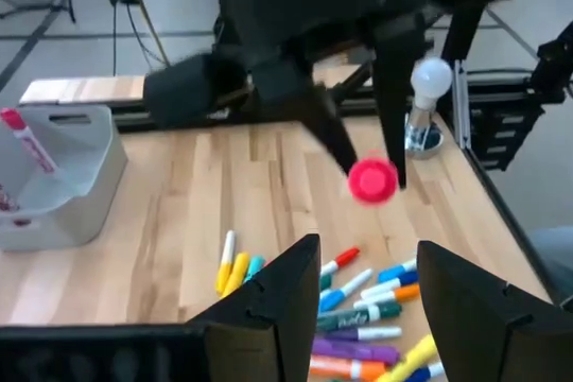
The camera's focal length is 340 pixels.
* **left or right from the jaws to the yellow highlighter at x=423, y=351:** Right.
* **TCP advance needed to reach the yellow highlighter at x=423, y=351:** 19 cm.
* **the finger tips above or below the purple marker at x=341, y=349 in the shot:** Above.
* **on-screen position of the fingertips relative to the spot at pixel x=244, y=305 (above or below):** Above.
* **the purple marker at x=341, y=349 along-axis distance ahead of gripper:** 19 cm.
